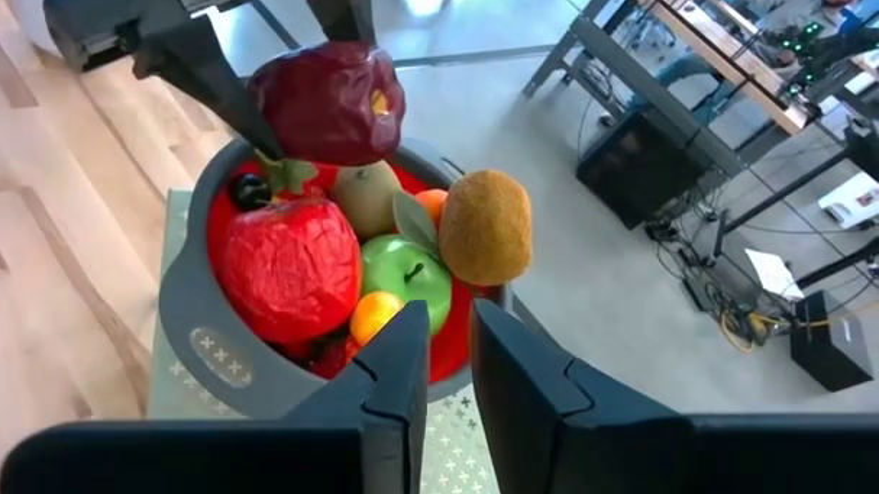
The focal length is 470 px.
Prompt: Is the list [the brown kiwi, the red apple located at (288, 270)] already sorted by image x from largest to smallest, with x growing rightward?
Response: yes

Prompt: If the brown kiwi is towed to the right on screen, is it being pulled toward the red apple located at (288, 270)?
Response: no

